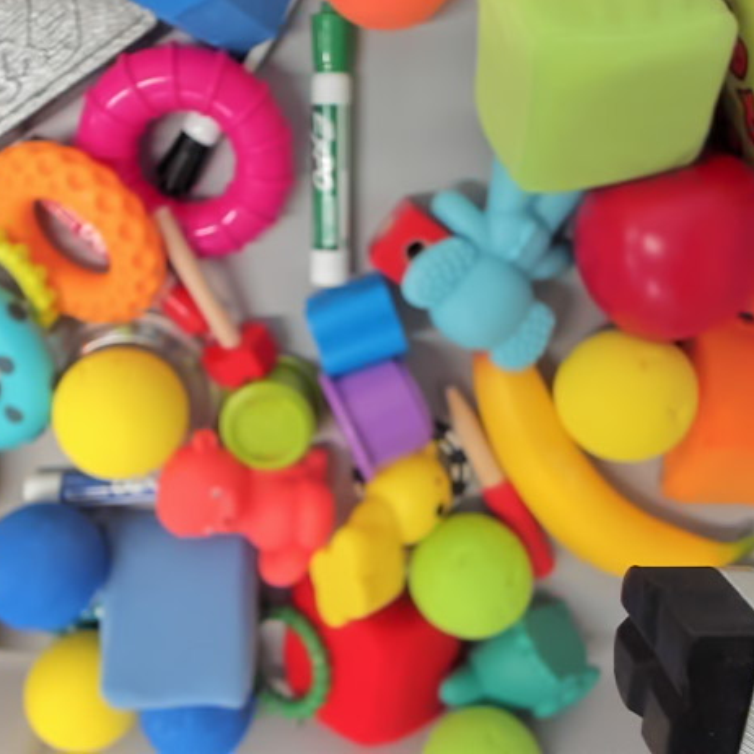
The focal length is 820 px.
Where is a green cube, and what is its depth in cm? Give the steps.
Location: (601, 70)
Opposite edges: (476, 83), (722, 83)
Size in pixels = 722 − 476 = 246 px
True size ≈ 9.3 cm
Depth = focal length × true size ÷ size in pixels = 820 × 9.3 ÷ 246 = 31.0 cm
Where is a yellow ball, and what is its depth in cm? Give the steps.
Location: (121, 412)
Opposite edges: (52, 412), (189, 412)
Size in pixels = 189 − 52 = 137 px
True size ≈ 6.1 cm
Depth = focal length × true size ÷ size in pixels = 820 × 6.1 ÷ 137 = 36.5 cm
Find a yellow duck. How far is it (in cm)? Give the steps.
Location: (377, 534)
Opposite edges: (324, 618), (441, 463)
Size in pixels = √((441 − 324)² + (618 − 463)²) = 194 px
True size ≈ 9.6 cm
Depth = focal length × true size ÷ size in pixels = 820 × 9.6 ÷ 194 = 40.6 cm
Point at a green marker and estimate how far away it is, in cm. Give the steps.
Location: (331, 144)
Opposite edges: (332, 285), (333, 10)
Size in pixels = √((333 − 332)² + (285 − 10)²) = 275 px
True size ≈ 11.9 cm
Depth = focal length × true size ÷ size in pixels = 820 × 11.9 ÷ 275 = 35.5 cm
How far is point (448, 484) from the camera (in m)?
0.417
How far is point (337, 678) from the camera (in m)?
0.435
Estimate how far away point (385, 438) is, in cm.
37.6
